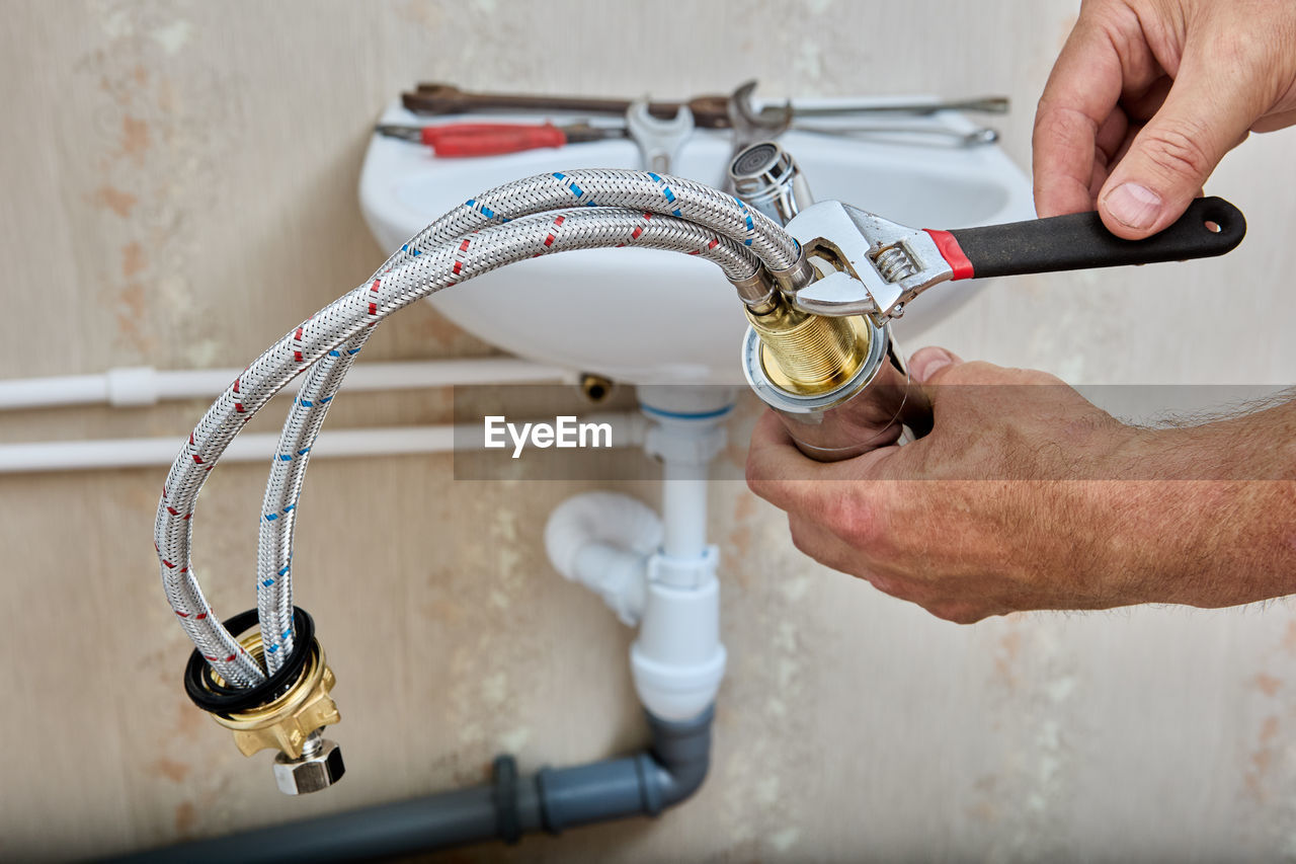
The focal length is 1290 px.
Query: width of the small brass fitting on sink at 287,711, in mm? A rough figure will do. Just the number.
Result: 44
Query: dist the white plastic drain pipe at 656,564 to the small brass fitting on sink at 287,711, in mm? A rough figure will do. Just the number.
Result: 494
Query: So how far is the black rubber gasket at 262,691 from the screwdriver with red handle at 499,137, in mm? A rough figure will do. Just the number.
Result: 449
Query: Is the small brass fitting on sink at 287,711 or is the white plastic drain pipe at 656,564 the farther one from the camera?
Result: white plastic drain pipe
